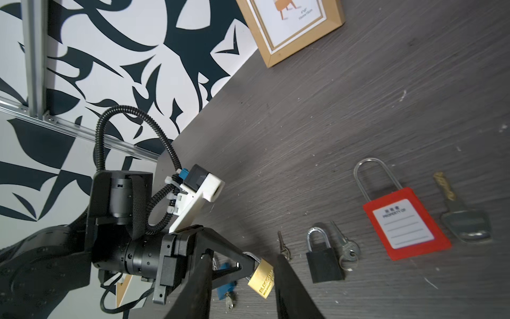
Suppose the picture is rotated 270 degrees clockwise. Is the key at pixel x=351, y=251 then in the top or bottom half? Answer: Top.
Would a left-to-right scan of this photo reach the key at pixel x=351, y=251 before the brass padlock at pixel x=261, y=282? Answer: No.
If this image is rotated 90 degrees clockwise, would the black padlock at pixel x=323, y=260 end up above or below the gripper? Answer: Below.
